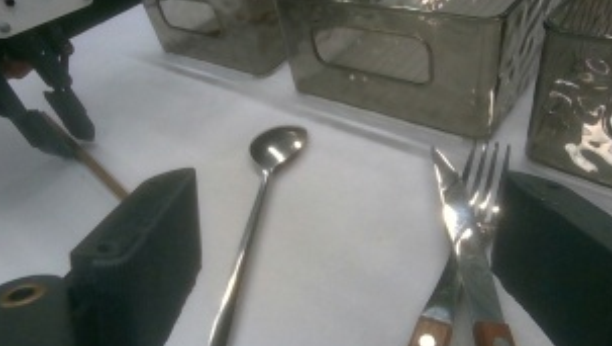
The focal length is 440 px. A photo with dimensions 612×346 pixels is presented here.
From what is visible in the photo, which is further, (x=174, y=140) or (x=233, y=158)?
(x=174, y=140)

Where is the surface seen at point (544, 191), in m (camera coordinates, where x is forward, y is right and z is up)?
(0.087, 0.047, -0.004)

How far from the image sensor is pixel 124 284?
6.5cm

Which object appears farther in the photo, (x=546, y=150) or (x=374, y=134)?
(x=374, y=134)

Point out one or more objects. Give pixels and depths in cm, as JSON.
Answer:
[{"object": "chopstick", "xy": [106, 175], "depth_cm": 30.3}, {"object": "knife", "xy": [451, 197], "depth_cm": 22.8}]

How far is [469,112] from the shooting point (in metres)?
0.243

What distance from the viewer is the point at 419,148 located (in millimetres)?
262

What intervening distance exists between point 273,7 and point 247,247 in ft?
0.641

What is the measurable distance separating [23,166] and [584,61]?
367mm

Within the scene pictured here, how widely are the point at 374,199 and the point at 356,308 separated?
0.066 metres

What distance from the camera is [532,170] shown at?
22.9 cm

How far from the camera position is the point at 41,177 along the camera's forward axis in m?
0.317

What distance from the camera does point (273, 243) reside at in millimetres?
230

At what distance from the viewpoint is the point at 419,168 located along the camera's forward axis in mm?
249

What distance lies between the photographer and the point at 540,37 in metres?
0.262

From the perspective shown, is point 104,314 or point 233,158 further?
point 233,158

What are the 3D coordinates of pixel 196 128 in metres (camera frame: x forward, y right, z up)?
(0.326, -0.081, 0.033)

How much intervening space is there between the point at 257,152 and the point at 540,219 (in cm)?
21.8
